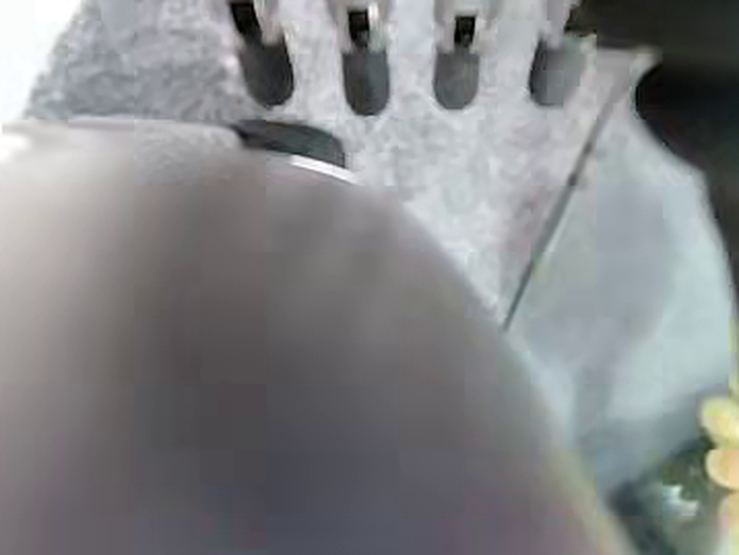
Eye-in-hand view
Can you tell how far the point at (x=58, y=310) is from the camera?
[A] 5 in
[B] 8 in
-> A
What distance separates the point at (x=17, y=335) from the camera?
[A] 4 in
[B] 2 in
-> A
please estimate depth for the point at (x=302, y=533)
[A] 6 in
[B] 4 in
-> B
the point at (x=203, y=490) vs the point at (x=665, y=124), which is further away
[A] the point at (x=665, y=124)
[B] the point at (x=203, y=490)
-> B
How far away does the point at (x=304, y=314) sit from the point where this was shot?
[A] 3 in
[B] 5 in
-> B
